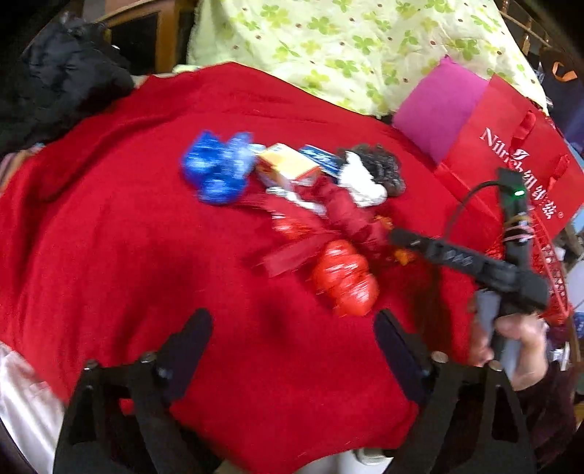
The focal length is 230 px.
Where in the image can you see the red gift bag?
[511, 153]

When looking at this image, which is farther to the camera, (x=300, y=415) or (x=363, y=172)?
(x=363, y=172)

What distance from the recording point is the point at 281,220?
22.3 cm

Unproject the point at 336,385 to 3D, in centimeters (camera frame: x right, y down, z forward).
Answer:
(4.0, 12.2, 17.2)

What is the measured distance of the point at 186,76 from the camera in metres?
0.408

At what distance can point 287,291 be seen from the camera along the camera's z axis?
0.219m

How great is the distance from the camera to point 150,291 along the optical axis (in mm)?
185

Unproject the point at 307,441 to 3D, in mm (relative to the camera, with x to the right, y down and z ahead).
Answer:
(14, 163, 138)

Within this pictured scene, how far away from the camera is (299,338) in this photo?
0.193 m

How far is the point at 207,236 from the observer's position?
0.779ft

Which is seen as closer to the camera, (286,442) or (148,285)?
(286,442)

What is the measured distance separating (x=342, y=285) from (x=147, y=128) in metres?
0.482

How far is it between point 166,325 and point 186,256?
7.6cm

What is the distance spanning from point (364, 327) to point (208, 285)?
16.2 centimetres

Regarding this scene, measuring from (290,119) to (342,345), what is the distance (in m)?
0.492

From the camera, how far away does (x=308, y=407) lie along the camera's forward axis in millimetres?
157

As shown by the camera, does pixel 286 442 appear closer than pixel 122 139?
Yes

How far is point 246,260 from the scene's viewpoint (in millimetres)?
231
